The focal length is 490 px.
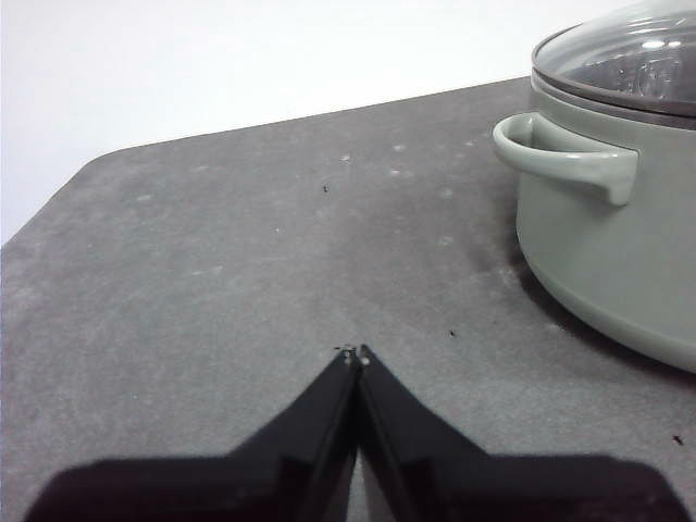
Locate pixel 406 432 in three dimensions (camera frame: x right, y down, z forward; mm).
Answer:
(9, 29, 85)

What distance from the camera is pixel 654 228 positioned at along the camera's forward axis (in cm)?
21.3

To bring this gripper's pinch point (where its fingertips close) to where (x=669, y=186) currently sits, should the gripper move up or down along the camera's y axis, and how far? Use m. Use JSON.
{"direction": "up", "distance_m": 0.057}

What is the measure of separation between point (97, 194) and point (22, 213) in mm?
244

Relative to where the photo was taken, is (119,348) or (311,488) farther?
(119,348)

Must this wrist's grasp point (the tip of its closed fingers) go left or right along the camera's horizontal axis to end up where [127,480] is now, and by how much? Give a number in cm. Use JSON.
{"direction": "left", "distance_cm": 2.5}

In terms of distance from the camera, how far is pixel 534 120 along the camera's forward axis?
258 millimetres

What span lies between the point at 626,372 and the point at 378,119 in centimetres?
50.8

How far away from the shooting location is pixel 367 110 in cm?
73.1

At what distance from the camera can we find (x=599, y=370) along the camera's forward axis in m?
0.265

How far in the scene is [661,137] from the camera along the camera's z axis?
19.5cm

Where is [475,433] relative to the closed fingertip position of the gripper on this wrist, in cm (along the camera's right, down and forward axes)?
(5.9, 5.8, 11.2)

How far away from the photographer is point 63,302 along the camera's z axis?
15.95 inches

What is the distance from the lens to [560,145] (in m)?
0.239

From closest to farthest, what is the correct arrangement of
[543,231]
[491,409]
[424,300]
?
[491,409], [543,231], [424,300]

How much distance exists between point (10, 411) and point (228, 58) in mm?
550

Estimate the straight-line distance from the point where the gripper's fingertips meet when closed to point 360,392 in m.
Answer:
0.026

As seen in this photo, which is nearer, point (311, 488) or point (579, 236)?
point (311, 488)

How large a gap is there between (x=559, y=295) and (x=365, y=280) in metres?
0.138

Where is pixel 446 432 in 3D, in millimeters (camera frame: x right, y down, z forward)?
(16, 30, 86)

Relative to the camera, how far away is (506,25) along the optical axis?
719 mm

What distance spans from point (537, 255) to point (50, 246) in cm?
46.7

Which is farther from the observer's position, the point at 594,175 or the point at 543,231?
the point at 543,231

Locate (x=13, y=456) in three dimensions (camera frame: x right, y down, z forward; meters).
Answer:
(-0.192, 0.109, 0.276)

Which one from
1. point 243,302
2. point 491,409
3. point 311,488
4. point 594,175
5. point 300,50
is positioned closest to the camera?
point 311,488

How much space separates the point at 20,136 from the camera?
716mm

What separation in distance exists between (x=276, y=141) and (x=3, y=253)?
0.340m
